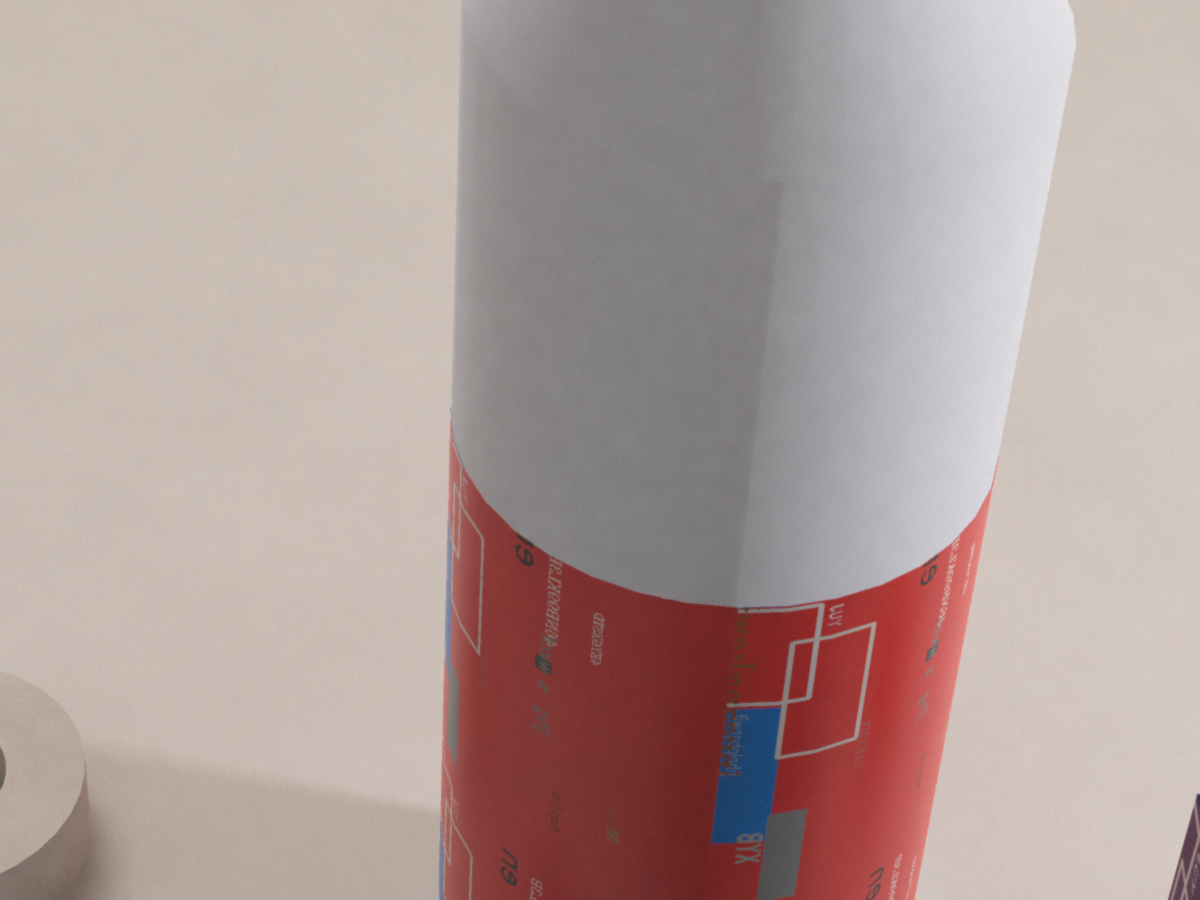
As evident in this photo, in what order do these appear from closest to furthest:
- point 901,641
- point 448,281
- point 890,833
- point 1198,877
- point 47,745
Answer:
point 1198,877 < point 901,641 < point 890,833 < point 47,745 < point 448,281

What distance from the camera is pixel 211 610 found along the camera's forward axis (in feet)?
2.11

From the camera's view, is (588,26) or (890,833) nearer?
(588,26)

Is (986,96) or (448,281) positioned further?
(448,281)

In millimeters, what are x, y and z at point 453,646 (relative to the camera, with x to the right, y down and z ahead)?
(-24, 33, 478)

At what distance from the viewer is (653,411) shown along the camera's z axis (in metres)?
0.41

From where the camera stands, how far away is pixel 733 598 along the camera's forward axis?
0.43m

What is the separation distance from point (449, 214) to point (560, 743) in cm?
32.5

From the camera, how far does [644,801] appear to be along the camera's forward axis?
1.501ft

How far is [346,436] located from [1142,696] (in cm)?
19.8

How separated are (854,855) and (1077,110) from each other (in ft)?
1.27

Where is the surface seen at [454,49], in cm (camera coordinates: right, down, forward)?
(-4.2, -11.5, 82.3)

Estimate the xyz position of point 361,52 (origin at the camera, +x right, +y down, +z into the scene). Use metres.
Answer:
(-0.068, -0.114, 0.819)

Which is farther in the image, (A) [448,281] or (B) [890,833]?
(A) [448,281]

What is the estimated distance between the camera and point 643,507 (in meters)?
0.42

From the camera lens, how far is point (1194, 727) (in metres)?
0.63

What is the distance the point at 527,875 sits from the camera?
48.3 centimetres

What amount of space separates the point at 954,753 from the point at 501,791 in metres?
0.17

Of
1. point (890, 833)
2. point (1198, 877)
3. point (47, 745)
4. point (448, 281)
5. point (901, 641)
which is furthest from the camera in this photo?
point (448, 281)

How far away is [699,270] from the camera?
1.275 ft

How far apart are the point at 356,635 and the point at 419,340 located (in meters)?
0.11

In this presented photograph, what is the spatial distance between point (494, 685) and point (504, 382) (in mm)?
63

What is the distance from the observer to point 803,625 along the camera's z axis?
432 millimetres
